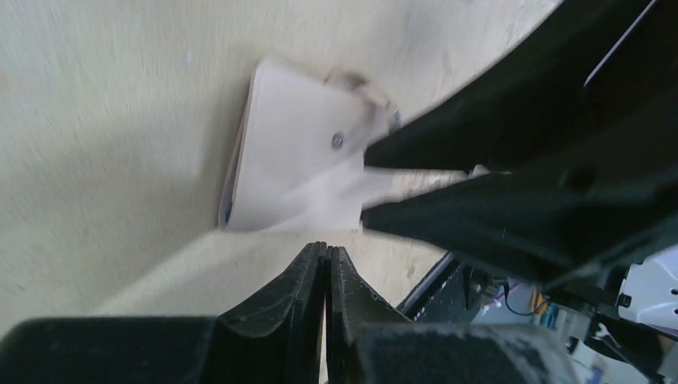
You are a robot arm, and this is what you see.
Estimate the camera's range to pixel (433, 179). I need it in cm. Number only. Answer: 30.1
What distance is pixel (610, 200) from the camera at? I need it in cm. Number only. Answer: 9.7
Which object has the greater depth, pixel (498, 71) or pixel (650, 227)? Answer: pixel (498, 71)
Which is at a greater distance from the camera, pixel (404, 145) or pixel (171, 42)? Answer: pixel (404, 145)
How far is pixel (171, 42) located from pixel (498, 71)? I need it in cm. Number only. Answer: 12.4
